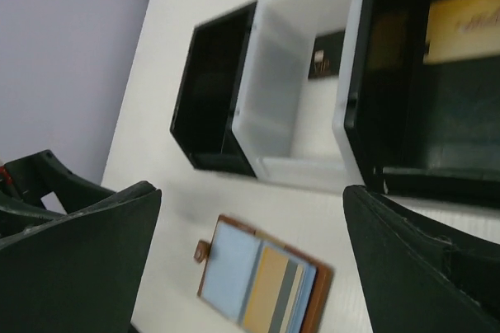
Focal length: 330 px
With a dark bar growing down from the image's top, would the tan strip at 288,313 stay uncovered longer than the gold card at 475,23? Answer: yes
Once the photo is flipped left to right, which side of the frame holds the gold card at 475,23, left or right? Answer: left
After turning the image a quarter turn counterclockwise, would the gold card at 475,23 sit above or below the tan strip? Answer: above
